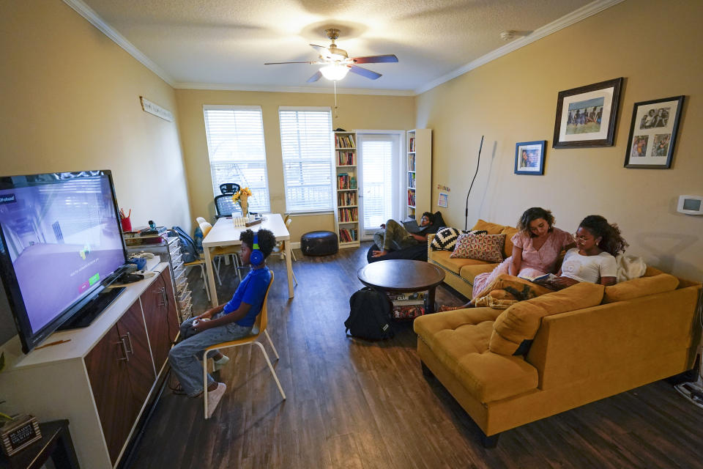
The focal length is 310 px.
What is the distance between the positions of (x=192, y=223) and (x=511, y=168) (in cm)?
484

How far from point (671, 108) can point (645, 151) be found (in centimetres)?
31

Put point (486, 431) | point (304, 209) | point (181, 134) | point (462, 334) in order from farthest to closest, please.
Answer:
point (304, 209) → point (181, 134) → point (462, 334) → point (486, 431)

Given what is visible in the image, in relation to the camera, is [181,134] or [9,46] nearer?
[9,46]

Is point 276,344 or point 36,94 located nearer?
point 36,94

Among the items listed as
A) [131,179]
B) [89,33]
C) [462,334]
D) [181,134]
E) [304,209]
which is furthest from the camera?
[304,209]

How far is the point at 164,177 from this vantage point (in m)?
3.93

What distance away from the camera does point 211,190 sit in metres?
5.21

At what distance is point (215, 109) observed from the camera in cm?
500

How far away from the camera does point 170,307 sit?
2539 mm

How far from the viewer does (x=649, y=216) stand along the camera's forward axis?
2330mm

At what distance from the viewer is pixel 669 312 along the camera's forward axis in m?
1.89

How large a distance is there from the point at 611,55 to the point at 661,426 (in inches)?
106

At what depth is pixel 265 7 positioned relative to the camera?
247cm

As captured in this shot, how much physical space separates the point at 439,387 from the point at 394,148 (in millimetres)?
4702

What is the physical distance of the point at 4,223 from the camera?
47.8 inches

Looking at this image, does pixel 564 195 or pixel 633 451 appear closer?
pixel 633 451

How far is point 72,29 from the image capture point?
2244mm

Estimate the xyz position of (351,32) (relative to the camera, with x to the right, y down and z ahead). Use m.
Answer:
(0.00, -2.01, 3.05)

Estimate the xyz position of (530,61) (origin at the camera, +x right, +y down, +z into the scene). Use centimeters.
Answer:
(191, -184, 325)

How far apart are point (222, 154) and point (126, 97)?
215 centimetres

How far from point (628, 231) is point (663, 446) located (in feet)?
5.05

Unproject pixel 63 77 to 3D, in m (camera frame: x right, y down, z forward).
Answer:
(-1.99, -1.08, 2.11)
